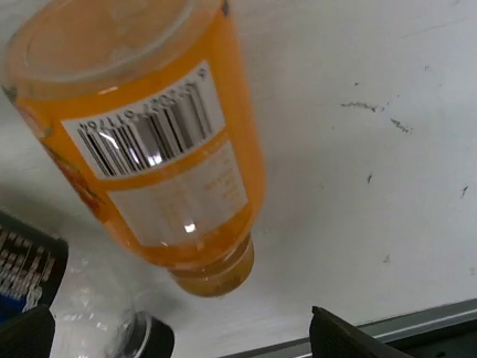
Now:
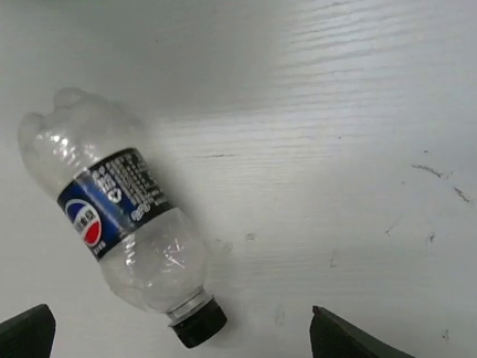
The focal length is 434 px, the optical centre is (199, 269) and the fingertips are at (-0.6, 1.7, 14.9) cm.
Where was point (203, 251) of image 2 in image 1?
[121, 280]
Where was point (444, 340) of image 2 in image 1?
[385, 264]
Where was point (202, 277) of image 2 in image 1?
[129, 301]
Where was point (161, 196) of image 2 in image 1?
[45, 260]
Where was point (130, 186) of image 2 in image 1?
[1, 277]
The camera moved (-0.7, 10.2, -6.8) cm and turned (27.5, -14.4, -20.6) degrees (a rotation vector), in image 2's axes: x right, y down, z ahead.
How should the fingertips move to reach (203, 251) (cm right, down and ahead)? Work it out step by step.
In image 1: (121, 280)
Lens distortion: small
Corrected for the turn = (121, 280) rotated by (-27.5, 14.4, 20.6) degrees = (188, 490)
Disparity in y = 490 - 251 = 239 px
Pixels from centre = 490 - 269 = 221 px
Depth = (focal length * move down - pixels from centre * move ahead) / disparity = (434 * 10.2 - 221 * (-6.8)) / 239 = (4426.8 - (-1502.8)) / 239 = 5929.6 / 239 = 24.8 cm
Right of the camera = (x - centre x) * depth / focal length = (203 - 199) * 24.8 / 434 = 0.2 cm
Down from the camera = (y - centre y) * depth / focal length = (251 - 269) * 24.8 / 434 = -1.0 cm
Offset = (right, down, depth) - fingertips = (0.2, -1.0, 24.8) - (-0.6, 1.7, 14.9) = (0.8, -2.7, 9.9) cm
Is that point where the fingertips would close? no
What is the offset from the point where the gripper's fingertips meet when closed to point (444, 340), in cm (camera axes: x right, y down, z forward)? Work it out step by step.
In image 1: (385, 264)
Lens distortion: small
Corrected for the turn = (385, 264) rotated by (-27.5, 14.4, 20.6) degrees = (524, 627)
Disparity in y = 627 - 340 = 287 px
Pixels from centre = 627 - 269 = 358 px
Depth = (focal length * move down - pixels from centre * move ahead) / disparity = (434 * 10.2 - 358 * (-6.8)) / 287 = (4426.8 - (-2434.4)) / 287 = 6861.2 / 287 = 23.9 cm
Right of the camera: about 13.7 cm
Down from the camera: about 4.0 cm
Offset = (right, down, depth) - fingertips = (13.7, 4.0, 23.9) - (-0.6, 1.7, 14.9) = (14.3, 2.3, 9.0) cm
Is that point where the fingertips would close? no
